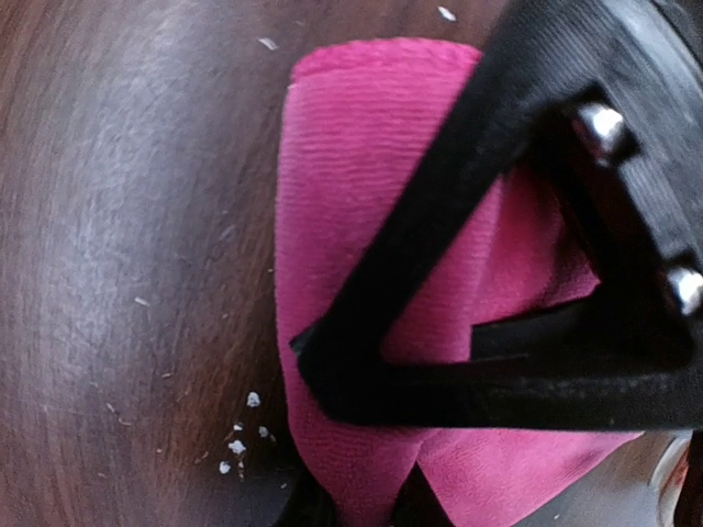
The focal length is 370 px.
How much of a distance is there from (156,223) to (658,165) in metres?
0.089

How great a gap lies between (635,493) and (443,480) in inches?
9.64

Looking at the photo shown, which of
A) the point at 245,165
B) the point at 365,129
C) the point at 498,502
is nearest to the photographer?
the point at 365,129

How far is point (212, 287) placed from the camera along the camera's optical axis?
7.9 cm

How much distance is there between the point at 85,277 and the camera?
68 millimetres

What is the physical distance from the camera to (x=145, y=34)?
6.5 centimetres

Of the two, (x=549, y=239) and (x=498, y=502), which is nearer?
(x=549, y=239)

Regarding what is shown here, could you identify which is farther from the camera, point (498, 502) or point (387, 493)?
point (498, 502)

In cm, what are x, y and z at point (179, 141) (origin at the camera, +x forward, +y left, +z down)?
(7.2, 3.8, -2.6)

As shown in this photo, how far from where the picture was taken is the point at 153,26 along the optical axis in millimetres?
65

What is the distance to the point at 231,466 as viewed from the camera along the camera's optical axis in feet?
0.279

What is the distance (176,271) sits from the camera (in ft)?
0.247

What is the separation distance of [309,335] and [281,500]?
0.064 metres

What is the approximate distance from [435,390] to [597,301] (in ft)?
0.125

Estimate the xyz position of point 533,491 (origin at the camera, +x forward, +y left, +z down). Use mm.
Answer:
(109, -65, 85)

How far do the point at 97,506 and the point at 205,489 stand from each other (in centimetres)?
3.6

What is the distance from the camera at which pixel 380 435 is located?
0.066 m

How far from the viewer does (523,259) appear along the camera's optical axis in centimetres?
8.1

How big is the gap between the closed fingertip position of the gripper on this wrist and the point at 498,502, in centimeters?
5.6

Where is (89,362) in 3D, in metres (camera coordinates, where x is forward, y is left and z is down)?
(0.070, 0.063, 0.024)

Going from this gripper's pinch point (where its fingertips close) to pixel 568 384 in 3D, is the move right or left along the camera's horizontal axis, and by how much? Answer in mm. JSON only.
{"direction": "right", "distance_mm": 28}

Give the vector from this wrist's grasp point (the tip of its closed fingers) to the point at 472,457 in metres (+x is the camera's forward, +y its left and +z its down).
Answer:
(0.007, -0.034, 0.005)

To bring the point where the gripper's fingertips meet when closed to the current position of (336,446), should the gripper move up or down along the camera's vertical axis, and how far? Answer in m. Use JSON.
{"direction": "up", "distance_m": 0.018}

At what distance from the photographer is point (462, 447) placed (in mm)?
97

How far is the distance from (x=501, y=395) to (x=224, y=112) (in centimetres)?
7.7

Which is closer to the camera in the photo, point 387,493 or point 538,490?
point 387,493

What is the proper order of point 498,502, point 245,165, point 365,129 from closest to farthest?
point 365,129 < point 245,165 < point 498,502
